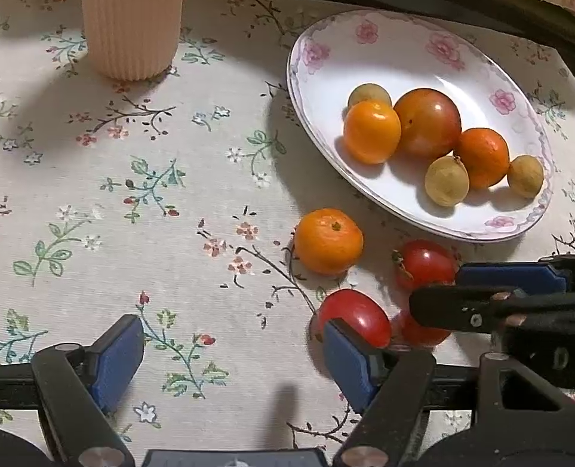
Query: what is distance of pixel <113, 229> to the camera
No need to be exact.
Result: Approx. 8 inches.
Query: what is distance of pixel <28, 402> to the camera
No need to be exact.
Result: Approx. 3 inches.
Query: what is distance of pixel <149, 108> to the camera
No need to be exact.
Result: Approx. 10 inches.
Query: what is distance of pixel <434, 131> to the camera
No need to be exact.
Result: Approx. 9 inches.
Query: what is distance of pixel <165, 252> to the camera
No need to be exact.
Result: Approx. 8 inches.
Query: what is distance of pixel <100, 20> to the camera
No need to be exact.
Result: Approx. 8 inches.
